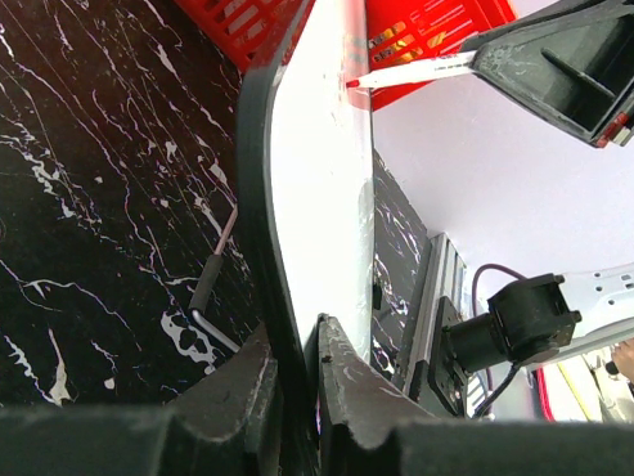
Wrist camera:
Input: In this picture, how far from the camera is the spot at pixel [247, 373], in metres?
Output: 0.098
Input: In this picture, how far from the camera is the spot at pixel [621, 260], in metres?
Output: 0.862
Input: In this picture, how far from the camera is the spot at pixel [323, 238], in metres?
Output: 0.144
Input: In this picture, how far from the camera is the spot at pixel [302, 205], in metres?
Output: 0.121
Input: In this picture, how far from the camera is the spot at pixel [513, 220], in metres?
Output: 0.855
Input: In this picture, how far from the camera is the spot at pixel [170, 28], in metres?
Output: 0.457
